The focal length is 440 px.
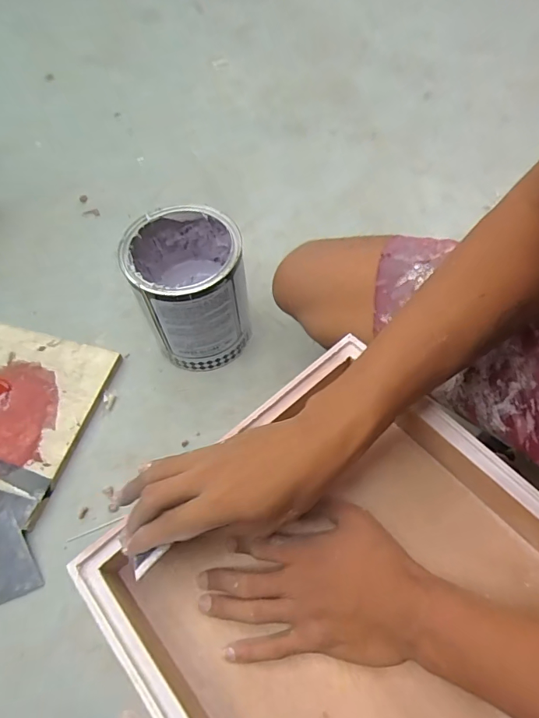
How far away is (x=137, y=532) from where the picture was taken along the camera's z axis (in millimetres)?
321

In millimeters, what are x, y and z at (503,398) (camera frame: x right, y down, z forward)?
(224, 38, 418)

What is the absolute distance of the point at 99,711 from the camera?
0.52m

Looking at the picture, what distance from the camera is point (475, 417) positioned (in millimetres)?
441

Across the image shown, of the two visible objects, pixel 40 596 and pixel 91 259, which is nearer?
pixel 40 596

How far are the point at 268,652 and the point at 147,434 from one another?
1.284 feet

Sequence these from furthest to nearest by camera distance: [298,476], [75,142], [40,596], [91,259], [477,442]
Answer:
1. [75,142]
2. [91,259]
3. [40,596]
4. [477,442]
5. [298,476]

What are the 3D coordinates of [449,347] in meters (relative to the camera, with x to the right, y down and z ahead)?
(0.135, -0.008, 0.329)

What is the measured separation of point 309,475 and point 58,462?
0.47 meters

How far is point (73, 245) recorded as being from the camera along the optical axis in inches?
35.45

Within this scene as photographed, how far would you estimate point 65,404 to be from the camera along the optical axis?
2.230ft

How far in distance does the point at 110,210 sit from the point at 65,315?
27.6 centimetres

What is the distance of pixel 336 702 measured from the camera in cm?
32.6

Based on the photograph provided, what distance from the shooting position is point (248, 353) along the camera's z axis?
734 millimetres

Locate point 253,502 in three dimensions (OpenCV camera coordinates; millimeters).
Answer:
(-11, 98, 299)

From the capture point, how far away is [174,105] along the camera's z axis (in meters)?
1.14

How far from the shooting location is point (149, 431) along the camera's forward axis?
66.0 cm

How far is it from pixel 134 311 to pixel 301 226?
376 millimetres

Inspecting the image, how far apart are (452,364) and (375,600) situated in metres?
0.18

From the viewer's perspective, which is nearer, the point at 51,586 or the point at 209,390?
the point at 51,586

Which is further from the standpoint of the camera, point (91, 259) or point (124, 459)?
point (91, 259)

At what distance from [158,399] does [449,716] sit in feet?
1.71

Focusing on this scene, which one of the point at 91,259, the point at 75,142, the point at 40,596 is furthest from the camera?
the point at 75,142
